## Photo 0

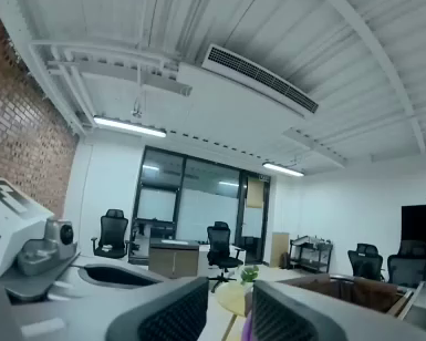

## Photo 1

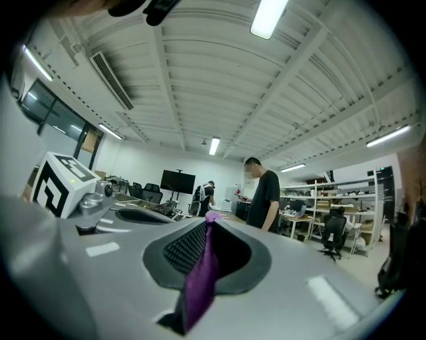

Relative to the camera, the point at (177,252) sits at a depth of 57 mm.
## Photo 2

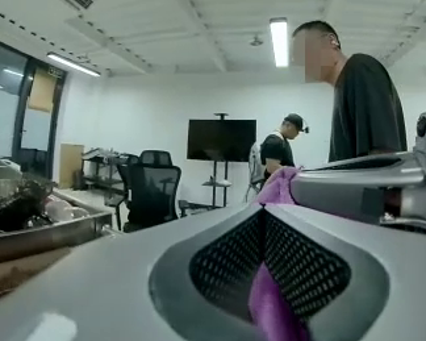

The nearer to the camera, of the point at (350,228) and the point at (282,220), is the point at (350,228).
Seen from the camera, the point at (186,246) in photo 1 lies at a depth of 67 mm.
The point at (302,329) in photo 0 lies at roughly 48 mm from the camera.
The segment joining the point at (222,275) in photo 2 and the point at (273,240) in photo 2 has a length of 32 mm.
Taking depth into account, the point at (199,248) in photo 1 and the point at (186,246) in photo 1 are 26 mm apart.
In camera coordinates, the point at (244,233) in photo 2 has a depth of 99 mm.
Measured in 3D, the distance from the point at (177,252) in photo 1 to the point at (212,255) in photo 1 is 57 mm.
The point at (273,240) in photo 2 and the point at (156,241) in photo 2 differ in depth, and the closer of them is the point at (156,241) in photo 2.
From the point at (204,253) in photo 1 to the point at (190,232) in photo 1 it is 42 mm.
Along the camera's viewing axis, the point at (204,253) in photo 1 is 88 mm out.
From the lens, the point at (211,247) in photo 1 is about 94 mm away.
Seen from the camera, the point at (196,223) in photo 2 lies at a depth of 97 mm.
